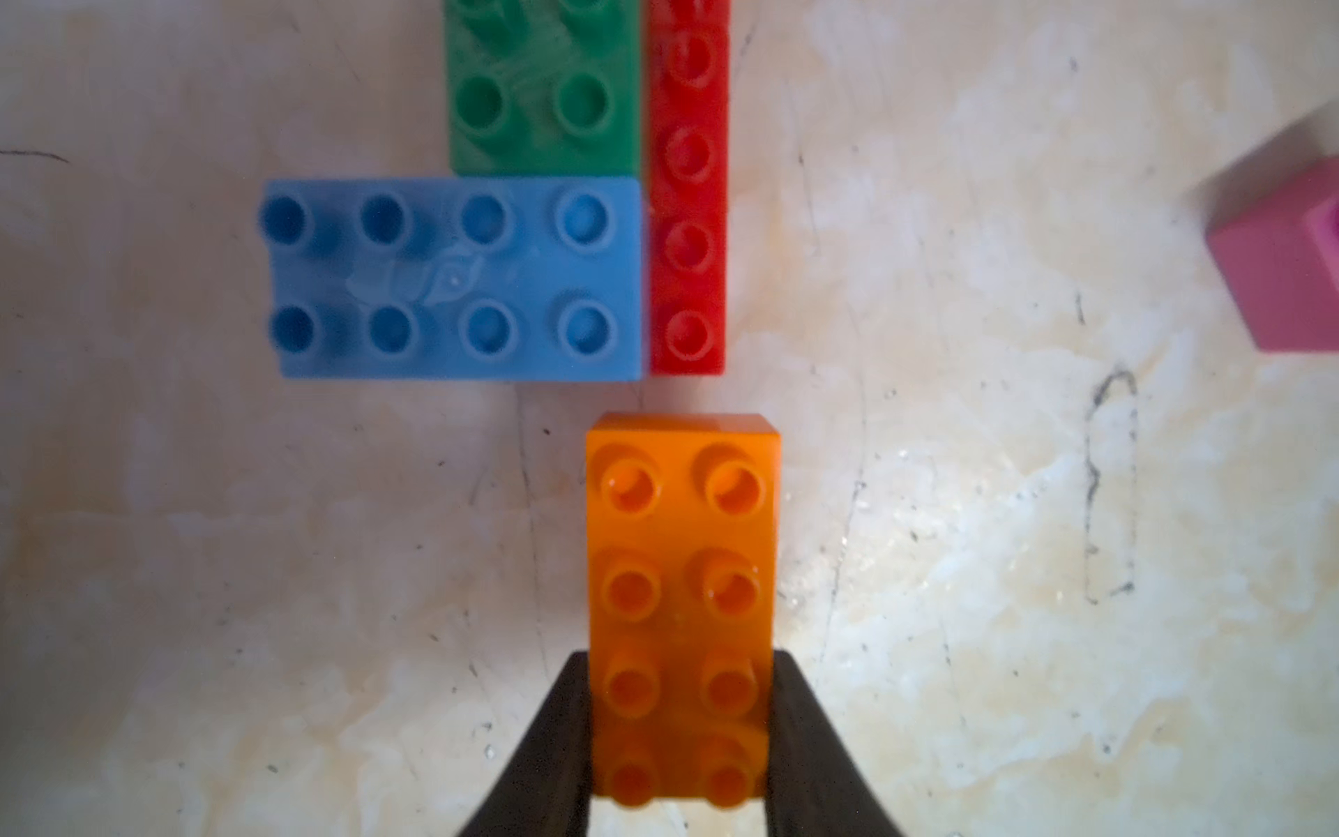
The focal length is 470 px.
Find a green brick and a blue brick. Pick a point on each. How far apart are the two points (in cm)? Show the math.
Green brick: pixel (541, 59), depth ≈ 7.4 cm
Blue brick: pixel (471, 277), depth ≈ 7.6 cm
Difference in the image plane ≈ 3.3 cm
Depth difference = 7.6 − 7.4 = 0.2 cm
Distance = √(difference in the image plane² + depth difference²) = √(3.3² + 0.2²) = 3.3 cm
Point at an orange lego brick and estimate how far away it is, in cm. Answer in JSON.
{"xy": [681, 475], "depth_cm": 7.4}
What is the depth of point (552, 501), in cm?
12.2
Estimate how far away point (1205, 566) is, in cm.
12.1
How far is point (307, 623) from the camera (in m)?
0.13
